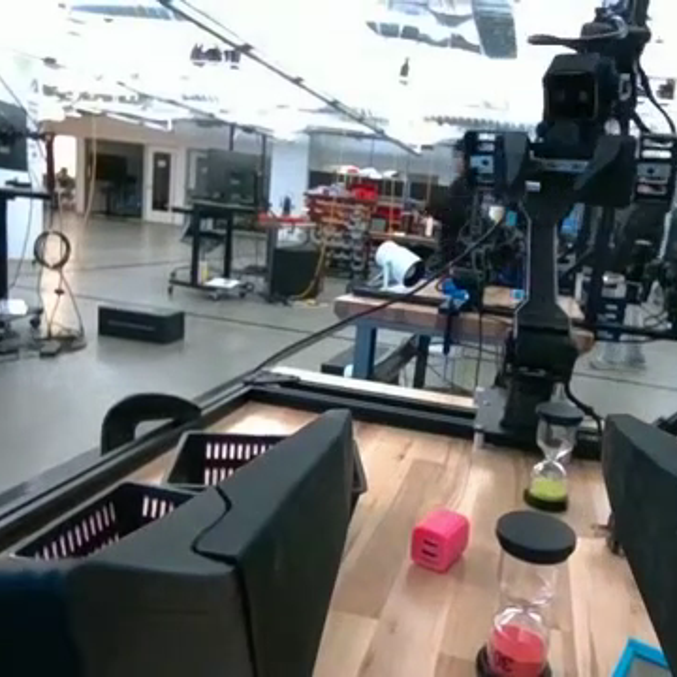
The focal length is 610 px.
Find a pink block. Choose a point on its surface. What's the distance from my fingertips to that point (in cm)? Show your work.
Where the fingertips would meet: at (480, 452), depth ≈ 11.0 cm
Pink block: at (439, 538), depth ≈ 47.1 cm
Forward = object depth − fingertip depth = 47.1 − 11.0 = 36.1 cm
Right of the fingertips ≈ 0.2 cm
Down from the fingertips ≈ 13.0 cm
Straight-line distance = √(forward² + right² + down²) = √(36.1² + 0.2² + 13.0²) = 38.4 cm
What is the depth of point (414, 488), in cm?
61.4
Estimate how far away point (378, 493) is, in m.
0.592
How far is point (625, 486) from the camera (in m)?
0.096
